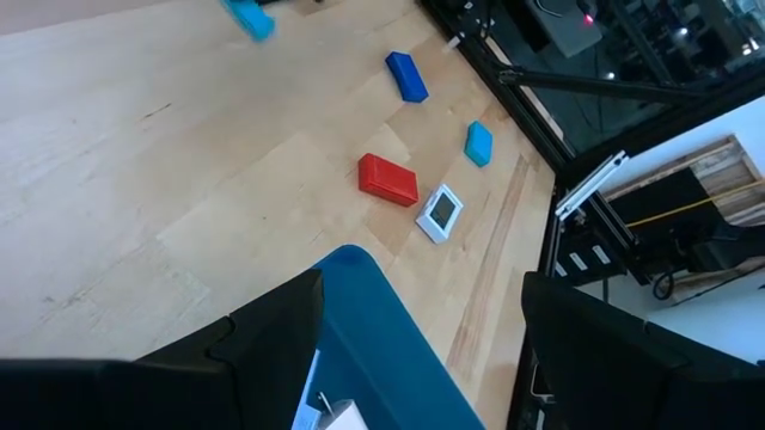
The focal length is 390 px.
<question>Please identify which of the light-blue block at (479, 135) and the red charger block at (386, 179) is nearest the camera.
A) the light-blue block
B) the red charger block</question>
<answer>B</answer>
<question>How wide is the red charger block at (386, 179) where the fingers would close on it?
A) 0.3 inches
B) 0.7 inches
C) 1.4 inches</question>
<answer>C</answer>
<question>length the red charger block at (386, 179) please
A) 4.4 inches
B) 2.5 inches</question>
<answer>B</answer>
